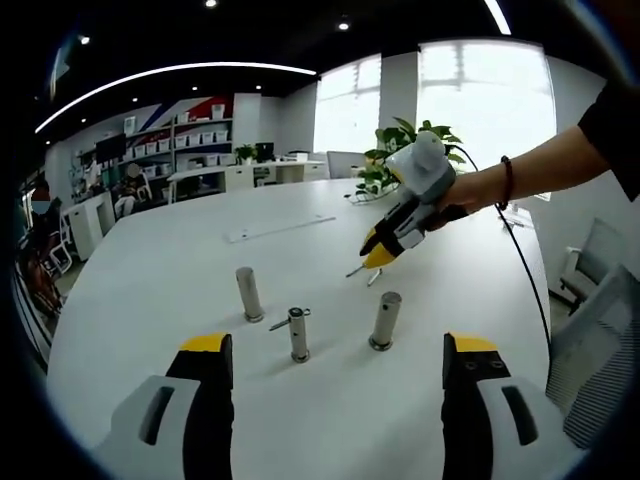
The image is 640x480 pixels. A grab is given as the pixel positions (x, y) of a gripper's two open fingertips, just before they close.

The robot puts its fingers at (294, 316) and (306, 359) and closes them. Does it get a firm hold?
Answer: Yes

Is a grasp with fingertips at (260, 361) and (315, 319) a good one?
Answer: Yes

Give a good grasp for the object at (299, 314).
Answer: [[258, 341], [321, 335]]

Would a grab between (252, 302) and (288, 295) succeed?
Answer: No

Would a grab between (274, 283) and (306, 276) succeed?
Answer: No

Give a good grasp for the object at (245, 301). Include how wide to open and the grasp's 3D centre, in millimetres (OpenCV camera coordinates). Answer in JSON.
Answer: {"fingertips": [[231, 297], [266, 290]], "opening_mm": 41, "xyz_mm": [-94, 56, 219]}

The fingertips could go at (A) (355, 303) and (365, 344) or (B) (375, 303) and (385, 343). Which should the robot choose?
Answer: B

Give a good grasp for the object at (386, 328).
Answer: [[376, 301], [398, 344]]

